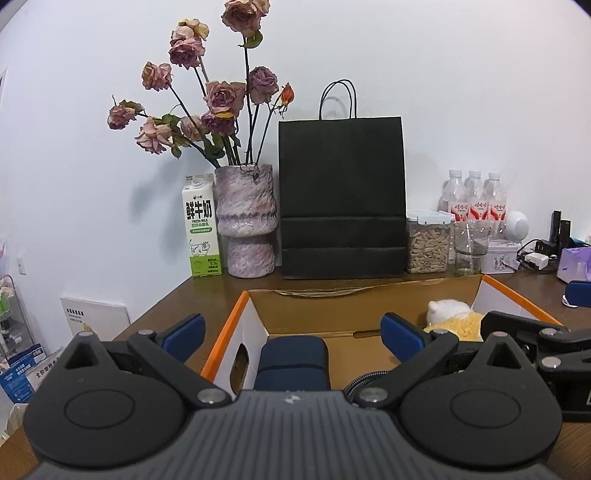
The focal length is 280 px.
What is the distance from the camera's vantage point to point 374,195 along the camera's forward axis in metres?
0.53

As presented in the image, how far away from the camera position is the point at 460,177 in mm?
560

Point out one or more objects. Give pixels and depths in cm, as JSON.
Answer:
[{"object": "cardboard box", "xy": [255, 325], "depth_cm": 31.9}, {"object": "dark blue case", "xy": [292, 360], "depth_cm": 26.1}]

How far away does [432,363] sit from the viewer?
7.1 cm

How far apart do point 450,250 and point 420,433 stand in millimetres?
599

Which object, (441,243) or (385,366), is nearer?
(385,366)

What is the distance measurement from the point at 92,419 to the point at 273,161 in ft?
2.11

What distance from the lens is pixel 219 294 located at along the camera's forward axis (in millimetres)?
521

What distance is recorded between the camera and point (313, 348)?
0.28 m

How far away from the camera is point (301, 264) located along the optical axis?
57.1 centimetres

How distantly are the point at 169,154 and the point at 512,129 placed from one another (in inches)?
37.73

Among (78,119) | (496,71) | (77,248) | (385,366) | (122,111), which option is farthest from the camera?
(77,248)

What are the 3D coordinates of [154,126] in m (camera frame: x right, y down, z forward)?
(-0.262, -0.230, 0.440)

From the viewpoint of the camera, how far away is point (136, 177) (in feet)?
2.30

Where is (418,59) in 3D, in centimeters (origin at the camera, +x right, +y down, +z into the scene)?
(31.8, -47.7, 52.9)

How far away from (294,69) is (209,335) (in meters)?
0.62

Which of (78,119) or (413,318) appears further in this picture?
(78,119)

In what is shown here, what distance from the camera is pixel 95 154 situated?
701 mm
